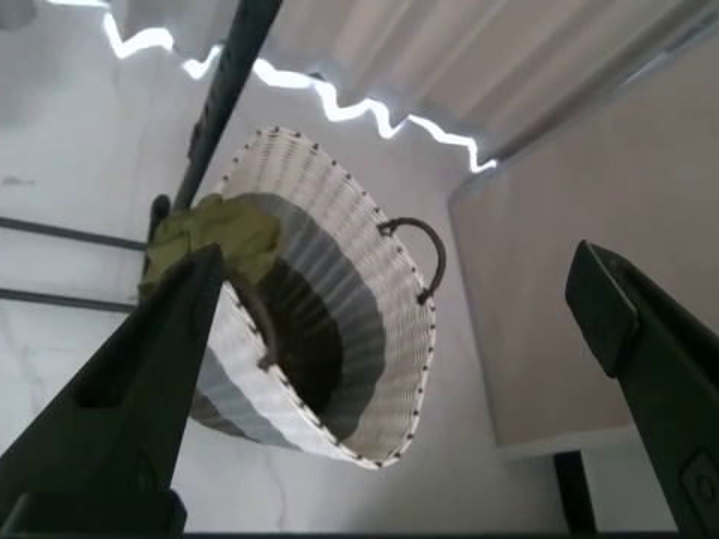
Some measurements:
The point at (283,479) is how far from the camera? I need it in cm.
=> About 103.2 cm.
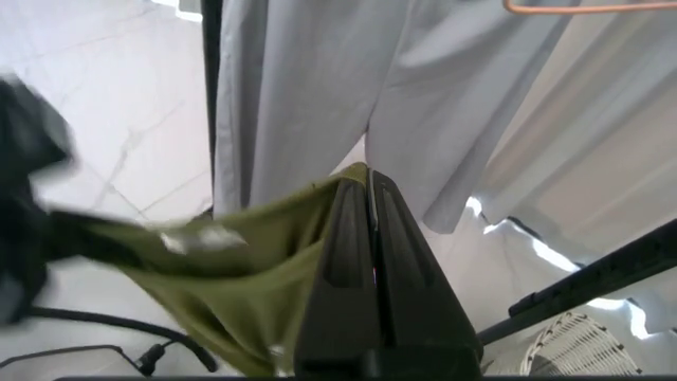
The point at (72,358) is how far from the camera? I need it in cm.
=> About 74.6 cm.
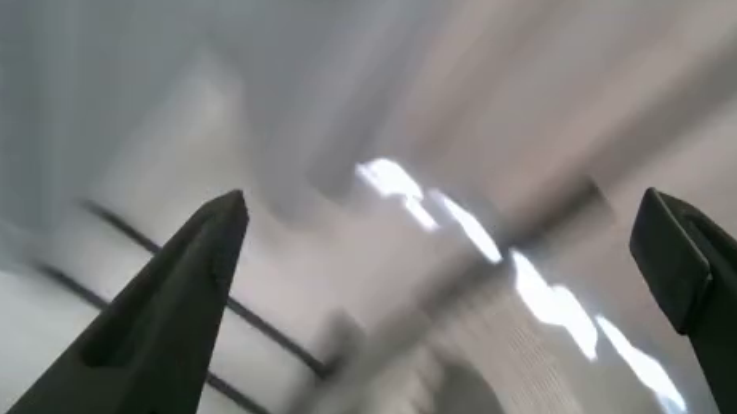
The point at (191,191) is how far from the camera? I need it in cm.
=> About 114.5 cm.
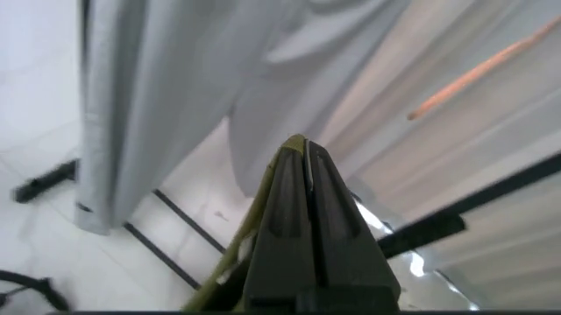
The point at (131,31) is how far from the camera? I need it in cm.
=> About 33.0 cm.
